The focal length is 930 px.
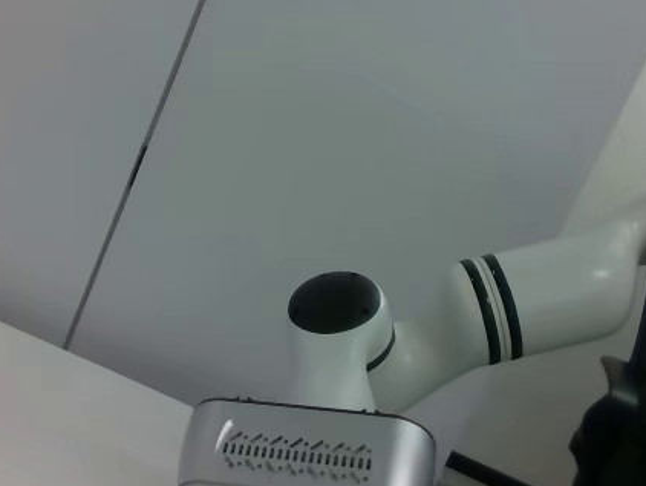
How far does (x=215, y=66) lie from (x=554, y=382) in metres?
2.324

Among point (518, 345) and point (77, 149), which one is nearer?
point (518, 345)

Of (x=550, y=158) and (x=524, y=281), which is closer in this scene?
(x=524, y=281)

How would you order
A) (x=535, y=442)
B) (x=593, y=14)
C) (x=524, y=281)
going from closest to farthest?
(x=524, y=281)
(x=593, y=14)
(x=535, y=442)

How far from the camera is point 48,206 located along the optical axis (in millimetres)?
883

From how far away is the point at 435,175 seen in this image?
0.862 meters

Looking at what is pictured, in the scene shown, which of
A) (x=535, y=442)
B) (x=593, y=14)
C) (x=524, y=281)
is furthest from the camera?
(x=535, y=442)

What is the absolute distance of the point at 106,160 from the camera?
34.31 inches

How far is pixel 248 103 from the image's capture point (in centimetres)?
85.5

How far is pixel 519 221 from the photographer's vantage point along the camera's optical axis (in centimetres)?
86.9

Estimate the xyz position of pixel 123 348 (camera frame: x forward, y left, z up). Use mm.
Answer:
(908, 196, -104)

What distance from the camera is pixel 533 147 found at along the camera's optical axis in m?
0.854

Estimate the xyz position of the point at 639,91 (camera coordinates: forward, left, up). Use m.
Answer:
(2.425, -0.794, 0.385)

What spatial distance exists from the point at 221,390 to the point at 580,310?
436 mm

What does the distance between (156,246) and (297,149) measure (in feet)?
0.542

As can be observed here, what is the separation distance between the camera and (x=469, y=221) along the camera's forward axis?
871mm

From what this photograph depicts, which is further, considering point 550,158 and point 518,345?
point 550,158

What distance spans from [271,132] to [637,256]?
37.7 cm

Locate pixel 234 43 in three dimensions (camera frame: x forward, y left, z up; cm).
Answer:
(84.4, 8.0, 18.3)

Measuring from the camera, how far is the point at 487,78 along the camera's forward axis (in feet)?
2.761

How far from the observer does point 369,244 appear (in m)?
0.878

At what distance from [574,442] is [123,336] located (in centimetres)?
172.4

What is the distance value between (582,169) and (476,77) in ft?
0.413
